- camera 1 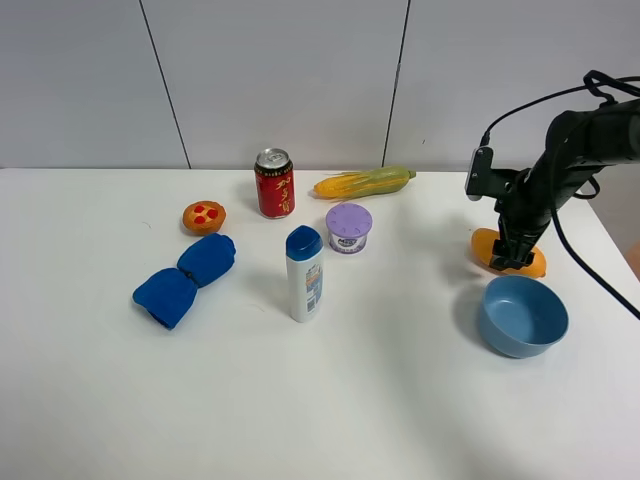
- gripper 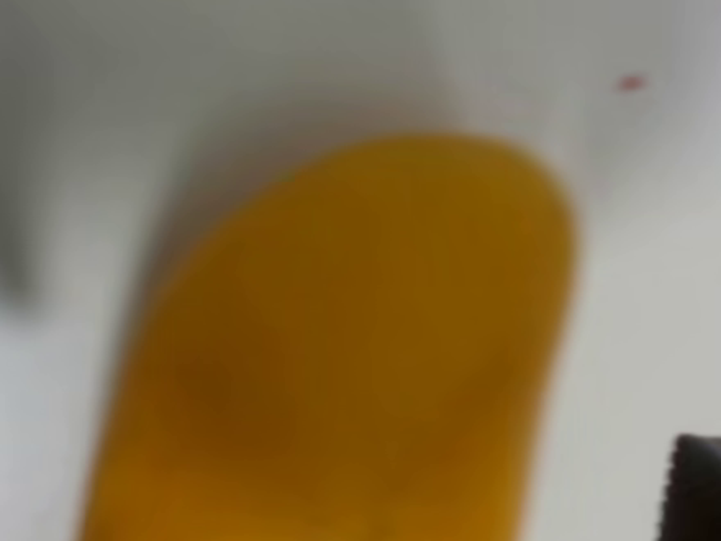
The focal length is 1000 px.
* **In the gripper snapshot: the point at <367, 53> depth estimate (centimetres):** 15
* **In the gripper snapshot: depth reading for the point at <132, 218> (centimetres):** 15
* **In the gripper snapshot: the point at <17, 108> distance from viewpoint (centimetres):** 14
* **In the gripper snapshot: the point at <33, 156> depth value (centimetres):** 14
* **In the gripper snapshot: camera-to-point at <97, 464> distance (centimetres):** 16
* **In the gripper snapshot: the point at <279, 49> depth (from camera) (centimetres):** 15
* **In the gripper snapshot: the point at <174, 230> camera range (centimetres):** 15
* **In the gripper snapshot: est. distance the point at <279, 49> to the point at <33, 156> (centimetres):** 4
